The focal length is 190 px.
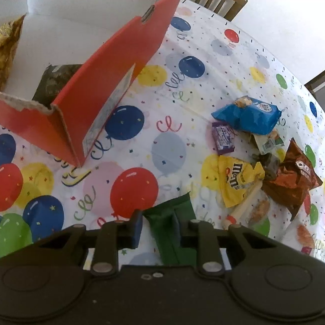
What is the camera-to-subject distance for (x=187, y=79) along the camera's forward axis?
235 millimetres

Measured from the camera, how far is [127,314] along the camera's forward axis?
3.8 centimetres

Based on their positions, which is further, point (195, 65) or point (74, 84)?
point (195, 65)

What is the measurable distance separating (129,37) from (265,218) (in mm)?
242

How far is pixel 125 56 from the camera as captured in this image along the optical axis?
0.12 meters

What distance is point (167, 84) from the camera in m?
0.22

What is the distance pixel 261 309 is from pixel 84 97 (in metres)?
0.12

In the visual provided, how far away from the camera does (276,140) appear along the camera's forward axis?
0.712ft

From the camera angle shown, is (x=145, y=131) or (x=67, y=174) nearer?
(x=67, y=174)

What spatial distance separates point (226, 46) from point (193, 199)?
305mm

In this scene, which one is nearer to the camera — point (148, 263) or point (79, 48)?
point (148, 263)

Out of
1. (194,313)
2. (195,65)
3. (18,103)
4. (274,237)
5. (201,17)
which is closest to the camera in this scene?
(194,313)

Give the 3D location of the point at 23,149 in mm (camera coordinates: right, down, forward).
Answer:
(-138, -15, 148)

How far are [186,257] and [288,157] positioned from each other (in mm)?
205

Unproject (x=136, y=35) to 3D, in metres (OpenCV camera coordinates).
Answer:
(-0.019, -0.095, 0.115)

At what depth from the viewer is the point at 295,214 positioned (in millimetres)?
207

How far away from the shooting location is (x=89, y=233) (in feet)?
0.29

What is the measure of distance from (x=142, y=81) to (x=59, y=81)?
100 mm

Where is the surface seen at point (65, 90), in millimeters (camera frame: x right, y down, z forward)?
(-42, -32, 69)

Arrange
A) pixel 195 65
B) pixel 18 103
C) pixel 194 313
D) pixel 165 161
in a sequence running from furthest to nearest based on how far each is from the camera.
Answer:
pixel 195 65 > pixel 165 161 > pixel 18 103 > pixel 194 313

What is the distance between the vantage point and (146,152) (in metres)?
0.19

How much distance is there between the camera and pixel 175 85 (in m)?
0.22

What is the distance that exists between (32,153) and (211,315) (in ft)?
0.62
